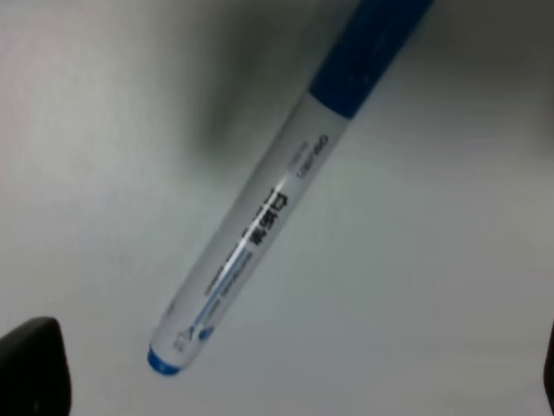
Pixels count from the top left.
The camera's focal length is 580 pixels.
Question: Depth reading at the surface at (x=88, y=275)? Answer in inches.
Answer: 7.7 inches

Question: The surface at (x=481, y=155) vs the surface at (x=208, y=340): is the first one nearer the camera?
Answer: Yes

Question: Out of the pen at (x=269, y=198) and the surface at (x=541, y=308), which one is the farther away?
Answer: The surface at (x=541, y=308)

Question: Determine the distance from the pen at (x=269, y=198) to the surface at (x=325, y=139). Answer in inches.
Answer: 0.9 inches

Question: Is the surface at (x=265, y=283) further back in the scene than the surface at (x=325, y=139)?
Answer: Yes

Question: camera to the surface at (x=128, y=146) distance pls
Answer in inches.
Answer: 6.9 inches

